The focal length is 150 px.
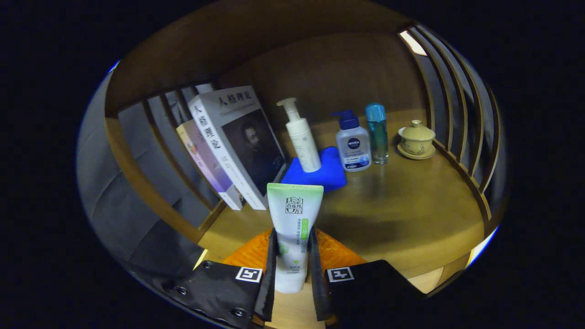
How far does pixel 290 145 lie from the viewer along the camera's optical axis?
400 millimetres

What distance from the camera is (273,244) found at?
105 millimetres

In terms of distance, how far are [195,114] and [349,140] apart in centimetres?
26.4

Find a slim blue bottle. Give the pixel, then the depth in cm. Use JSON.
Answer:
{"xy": [377, 135], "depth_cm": 23.4}

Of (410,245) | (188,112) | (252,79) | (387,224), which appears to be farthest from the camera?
(252,79)

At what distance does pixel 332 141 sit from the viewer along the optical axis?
37.3 centimetres

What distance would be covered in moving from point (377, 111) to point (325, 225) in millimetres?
231

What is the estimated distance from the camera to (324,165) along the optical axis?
0.32 metres

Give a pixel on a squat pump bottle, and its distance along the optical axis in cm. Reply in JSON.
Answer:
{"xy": [353, 146], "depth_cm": 25.2}

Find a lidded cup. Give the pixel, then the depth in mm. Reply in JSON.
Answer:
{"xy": [416, 139], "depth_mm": 210}

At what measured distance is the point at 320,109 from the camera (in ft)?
1.07

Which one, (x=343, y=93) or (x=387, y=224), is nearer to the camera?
(x=387, y=224)

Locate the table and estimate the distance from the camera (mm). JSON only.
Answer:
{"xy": [411, 219], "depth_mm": 154}

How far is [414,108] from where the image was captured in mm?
243

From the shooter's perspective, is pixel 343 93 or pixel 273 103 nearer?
pixel 343 93

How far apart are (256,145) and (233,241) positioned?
21.8 centimetres

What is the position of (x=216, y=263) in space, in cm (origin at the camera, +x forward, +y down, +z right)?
(6.0, 6.1, -4.5)

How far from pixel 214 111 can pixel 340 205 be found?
26.8cm

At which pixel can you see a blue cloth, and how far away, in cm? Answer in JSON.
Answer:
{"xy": [329, 176], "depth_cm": 28.1}

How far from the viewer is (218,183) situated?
0.26 meters

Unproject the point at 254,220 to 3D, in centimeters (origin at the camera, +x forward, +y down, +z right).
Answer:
(26.7, 11.2, -7.9)

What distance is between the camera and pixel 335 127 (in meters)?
0.35

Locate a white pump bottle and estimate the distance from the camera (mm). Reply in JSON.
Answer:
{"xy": [301, 136], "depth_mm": 279}
